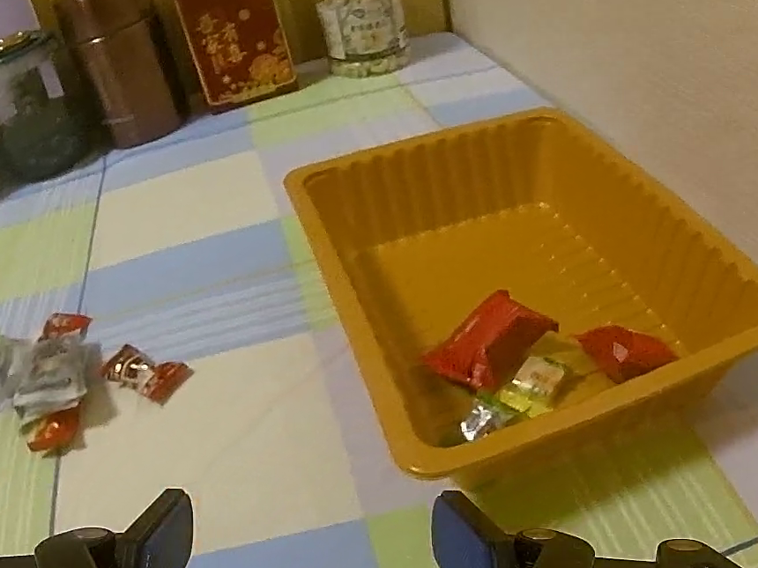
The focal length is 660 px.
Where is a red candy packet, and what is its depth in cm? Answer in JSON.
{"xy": [487, 346], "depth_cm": 33.6}
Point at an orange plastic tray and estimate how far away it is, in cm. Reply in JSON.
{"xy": [522, 203], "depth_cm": 46.7}
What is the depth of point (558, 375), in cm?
33.0
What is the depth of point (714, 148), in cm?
37.5
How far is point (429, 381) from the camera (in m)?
0.36
